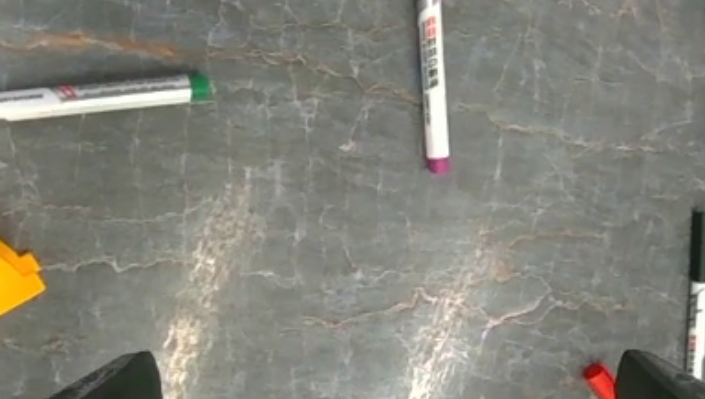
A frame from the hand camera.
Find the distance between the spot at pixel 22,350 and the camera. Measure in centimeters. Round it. 31
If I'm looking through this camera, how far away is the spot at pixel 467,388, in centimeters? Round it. 40
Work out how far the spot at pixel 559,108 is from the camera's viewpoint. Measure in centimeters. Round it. 39
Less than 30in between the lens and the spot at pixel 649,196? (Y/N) Y
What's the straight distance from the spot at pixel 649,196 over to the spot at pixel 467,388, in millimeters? 146
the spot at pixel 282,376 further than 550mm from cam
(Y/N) N
